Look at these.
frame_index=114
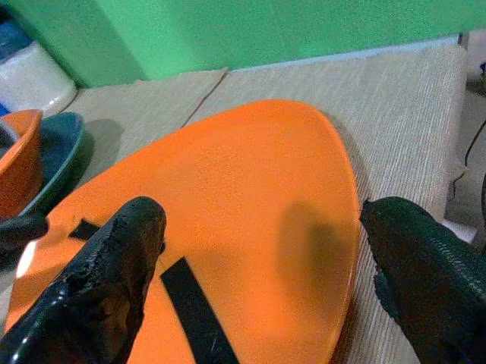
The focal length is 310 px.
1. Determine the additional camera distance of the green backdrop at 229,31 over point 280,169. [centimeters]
approx. 10.9 cm
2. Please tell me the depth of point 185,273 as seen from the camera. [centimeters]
approx. 16.6 cm
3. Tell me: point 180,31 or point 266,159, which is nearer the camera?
point 266,159
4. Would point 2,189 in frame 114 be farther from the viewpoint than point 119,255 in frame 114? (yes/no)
yes
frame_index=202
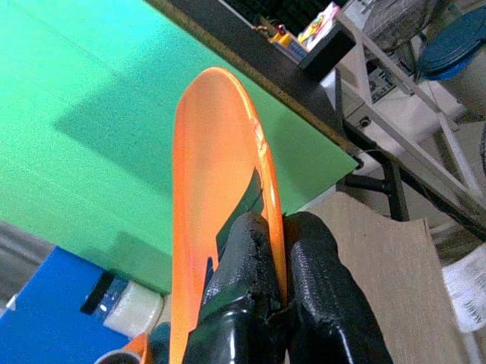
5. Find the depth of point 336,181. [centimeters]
approx. 39.8 cm
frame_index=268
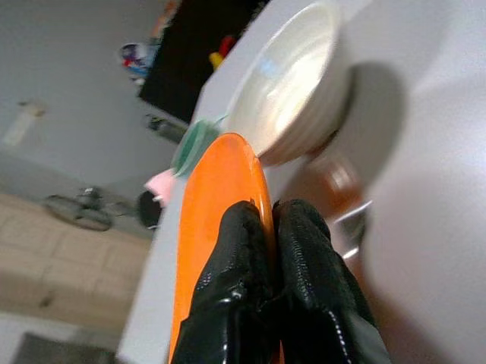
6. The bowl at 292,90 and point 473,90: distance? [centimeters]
approx. 16.3 cm
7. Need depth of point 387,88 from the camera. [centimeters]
approx. 22.9 cm
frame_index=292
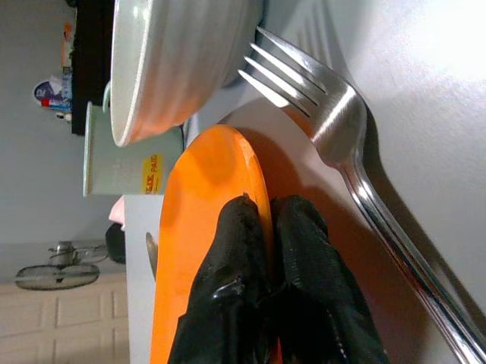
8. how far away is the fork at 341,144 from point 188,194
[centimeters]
approx. 14.2 cm
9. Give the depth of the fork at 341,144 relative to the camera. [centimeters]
approx. 9.9 cm
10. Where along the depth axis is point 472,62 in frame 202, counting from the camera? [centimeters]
approx. 95.5 cm
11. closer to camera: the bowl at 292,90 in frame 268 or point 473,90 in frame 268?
point 473,90 in frame 268
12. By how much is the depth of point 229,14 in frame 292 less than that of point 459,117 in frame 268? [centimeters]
4.6 cm
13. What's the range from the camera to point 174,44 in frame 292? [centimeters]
approx. 11.0 cm
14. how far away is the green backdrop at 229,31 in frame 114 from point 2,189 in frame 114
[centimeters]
approx. 24.3 cm
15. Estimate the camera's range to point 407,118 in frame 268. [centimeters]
approx. 20.3 cm
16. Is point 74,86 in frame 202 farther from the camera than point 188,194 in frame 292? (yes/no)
yes
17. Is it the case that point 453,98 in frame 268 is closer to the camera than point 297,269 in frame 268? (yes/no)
no
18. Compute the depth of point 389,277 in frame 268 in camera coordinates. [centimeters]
approx. 17.1 cm
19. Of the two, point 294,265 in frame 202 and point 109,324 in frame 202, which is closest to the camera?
point 294,265 in frame 202
